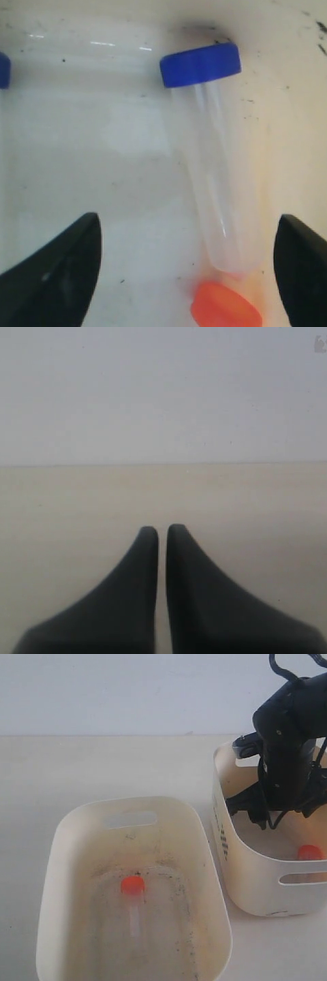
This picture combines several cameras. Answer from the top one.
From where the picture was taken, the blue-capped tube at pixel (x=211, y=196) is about 16.9 cm away.
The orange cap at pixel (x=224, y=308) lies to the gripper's right.
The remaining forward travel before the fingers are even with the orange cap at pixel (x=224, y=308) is 2.1 cm.
